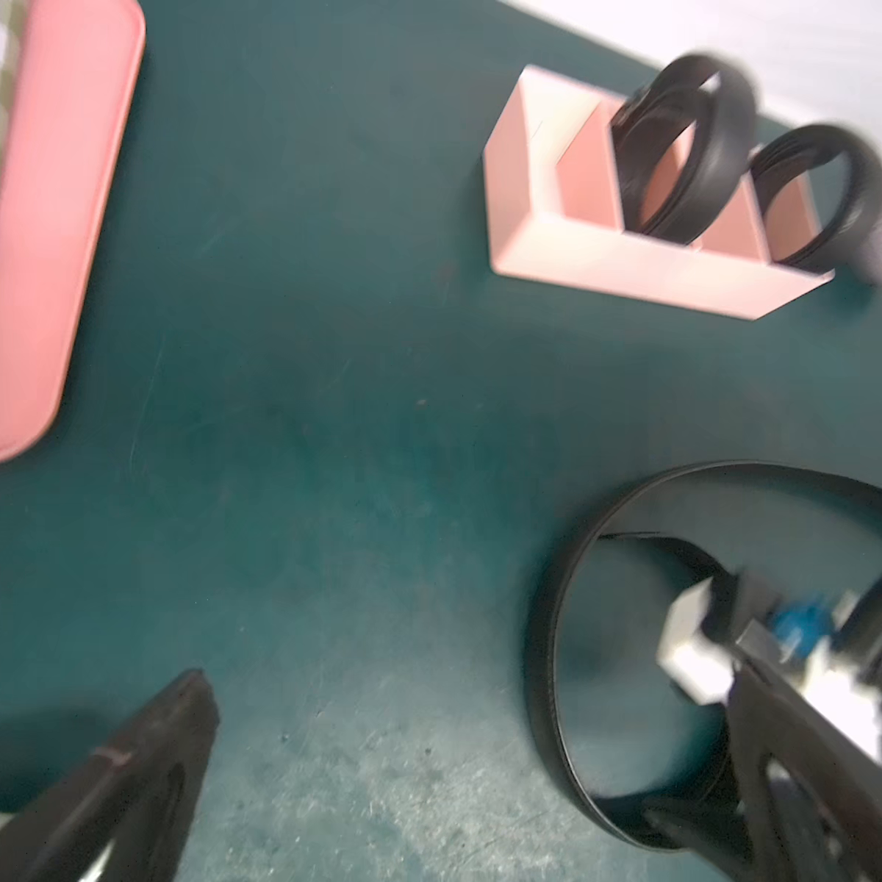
<question>How far to the side of the end effector does the strap at x=624, y=816 lie? Measure in centimetres. Tell me briefly.</question>
<answer>About 10.4 cm right.</answer>
<question>What horizontal-and-vertical displacement aligns the gripper with the belt at x=673, y=102? Measure in centimetres. Tell me briefly.</question>
<answer>Approximately 14.9 cm right and 12.3 cm up.</answer>
<question>how much further does the gripper need to advance to be level with the belt at x=673, y=102
Measure in centimetres. Tell me briefly.</question>
<answer>33.2 cm or so.</answer>
<question>Tell me the along-axis distance from the gripper's tips to the strap at x=624, y=816. Measure in centimetres. Tell me briefly.</question>
<answer>Something like 10.7 cm.</answer>
